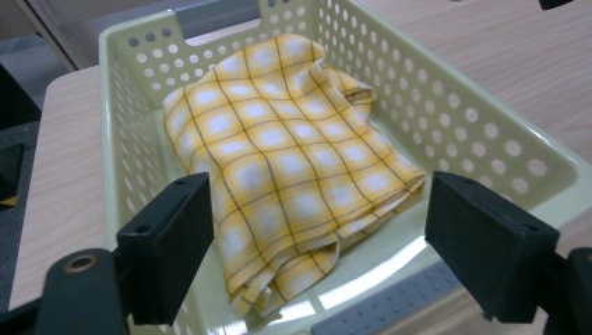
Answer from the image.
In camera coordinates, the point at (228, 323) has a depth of 18 cm.
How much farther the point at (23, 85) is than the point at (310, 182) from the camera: 132 cm.
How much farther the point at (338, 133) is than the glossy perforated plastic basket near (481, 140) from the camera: 7 cm.
